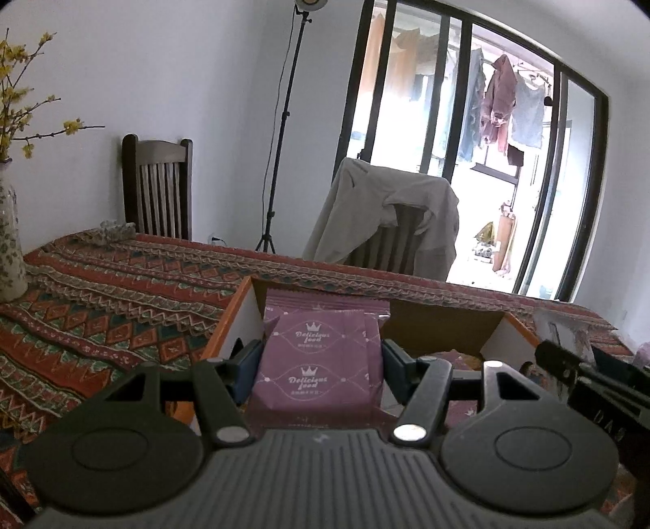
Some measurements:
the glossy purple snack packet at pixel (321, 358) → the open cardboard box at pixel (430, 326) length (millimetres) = 254
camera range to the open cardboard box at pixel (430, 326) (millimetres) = 342
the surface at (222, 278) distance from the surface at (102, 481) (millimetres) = 451
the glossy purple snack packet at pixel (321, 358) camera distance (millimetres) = 126
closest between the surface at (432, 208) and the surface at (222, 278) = surface at (222, 278)
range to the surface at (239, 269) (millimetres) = 514
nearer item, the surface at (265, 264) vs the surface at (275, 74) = surface at (265, 264)
